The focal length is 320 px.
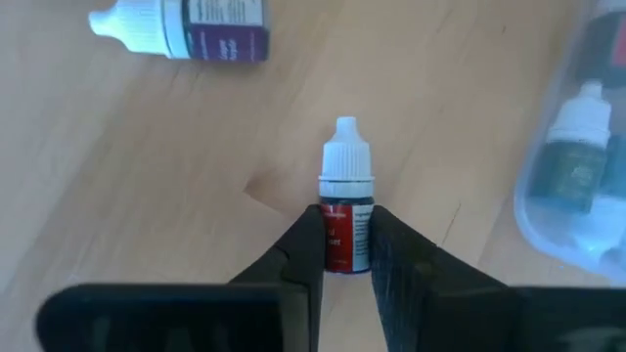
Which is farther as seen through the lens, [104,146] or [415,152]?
[415,152]

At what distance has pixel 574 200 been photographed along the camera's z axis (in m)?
0.111

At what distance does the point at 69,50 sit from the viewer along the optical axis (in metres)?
0.093

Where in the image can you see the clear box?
(577,147)

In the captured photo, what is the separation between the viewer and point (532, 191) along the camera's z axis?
0.391 feet

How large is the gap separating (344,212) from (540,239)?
8.3cm

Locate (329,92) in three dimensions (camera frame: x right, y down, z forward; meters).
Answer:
(0.006, -0.030, 0.111)

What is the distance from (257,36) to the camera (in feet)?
0.291

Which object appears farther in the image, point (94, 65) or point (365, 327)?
point (365, 327)

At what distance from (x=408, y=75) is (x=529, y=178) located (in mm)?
63

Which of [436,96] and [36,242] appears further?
[436,96]

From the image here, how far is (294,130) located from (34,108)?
0.077m

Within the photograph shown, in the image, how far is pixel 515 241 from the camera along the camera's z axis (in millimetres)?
128

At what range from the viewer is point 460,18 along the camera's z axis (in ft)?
0.400

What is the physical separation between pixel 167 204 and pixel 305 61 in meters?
0.066

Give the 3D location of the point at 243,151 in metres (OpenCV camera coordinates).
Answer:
(-0.023, -0.009, 0.104)

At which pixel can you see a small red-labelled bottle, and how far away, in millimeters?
(344, 220), 95 millimeters

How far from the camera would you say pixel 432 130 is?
0.120 metres

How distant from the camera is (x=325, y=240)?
0.096 meters
